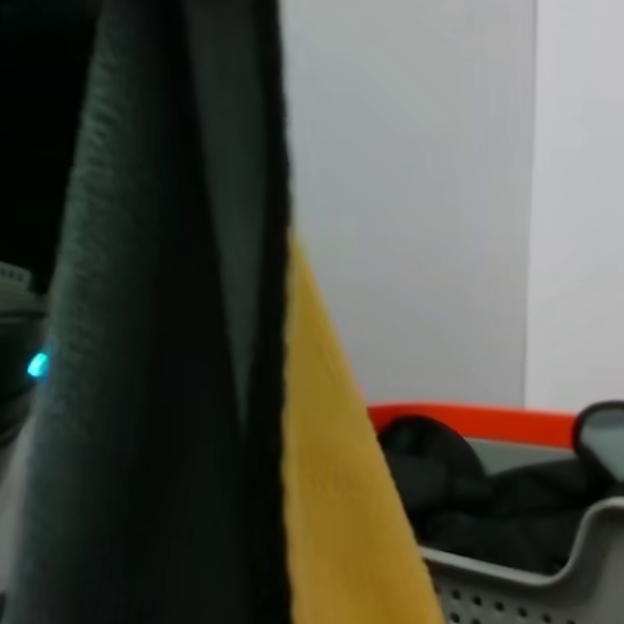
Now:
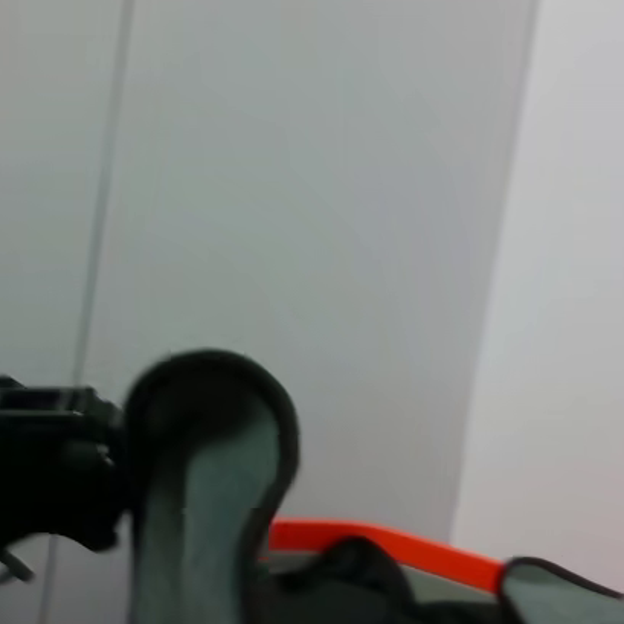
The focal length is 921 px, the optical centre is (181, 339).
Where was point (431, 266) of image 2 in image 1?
[456, 120]
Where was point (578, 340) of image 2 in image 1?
out of view
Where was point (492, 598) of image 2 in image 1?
[569, 454]
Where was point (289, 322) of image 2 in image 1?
[307, 205]
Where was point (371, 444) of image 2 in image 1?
[420, 323]
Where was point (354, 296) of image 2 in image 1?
[376, 166]
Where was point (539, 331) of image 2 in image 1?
[586, 167]
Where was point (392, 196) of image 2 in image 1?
[401, 49]
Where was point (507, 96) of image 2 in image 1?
out of view
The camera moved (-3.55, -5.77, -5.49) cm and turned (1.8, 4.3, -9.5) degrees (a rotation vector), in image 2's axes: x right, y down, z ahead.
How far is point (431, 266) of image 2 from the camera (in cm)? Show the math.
Match in image 1: (456, 120)
Lens distortion: small
Without the rotation = (456, 120) rotated by (-1.8, -4.3, 9.5) degrees = (410, 196)
Disparity in y = 196 - 266 = -70 px
Pixels from centre = 196 - 339 = -143 px
Depth = (focal length · move down - pixels from centre · move ahead) / disparity = (921 · (-5.77) - (-143) · (-5.49)) / (-70) = (-5314.17 - 785.07) / (-70) = -6099.24 / (-70) = 87.1 cm
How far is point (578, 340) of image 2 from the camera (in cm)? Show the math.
Match in image 1: out of view, so can't triangulate
Depth ≈ 81.6 cm
